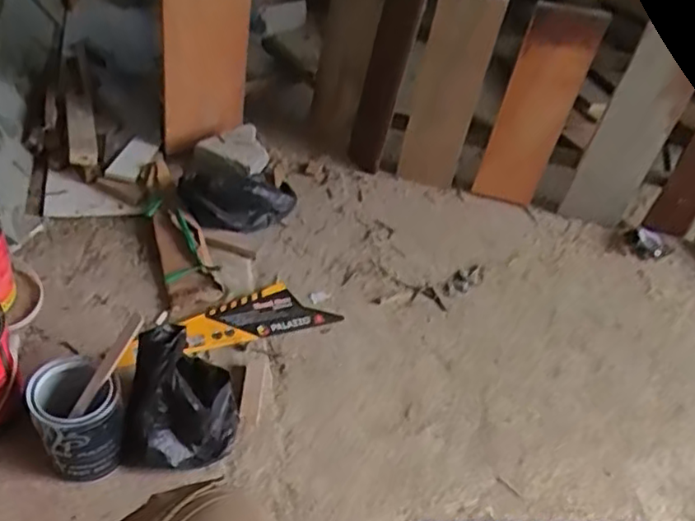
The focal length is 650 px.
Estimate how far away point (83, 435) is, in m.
0.763
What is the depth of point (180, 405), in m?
0.784
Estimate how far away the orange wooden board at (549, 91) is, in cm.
115.6
